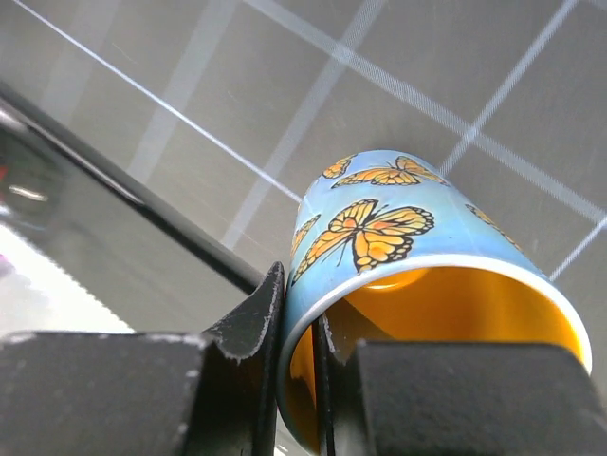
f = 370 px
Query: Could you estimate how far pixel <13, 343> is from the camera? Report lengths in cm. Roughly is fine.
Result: 3 centimetres
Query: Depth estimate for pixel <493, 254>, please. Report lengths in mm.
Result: 93 millimetres
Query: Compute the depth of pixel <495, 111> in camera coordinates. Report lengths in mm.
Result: 256 millimetres
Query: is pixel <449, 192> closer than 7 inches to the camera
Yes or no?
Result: yes
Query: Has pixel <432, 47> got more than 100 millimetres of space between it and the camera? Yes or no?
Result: yes
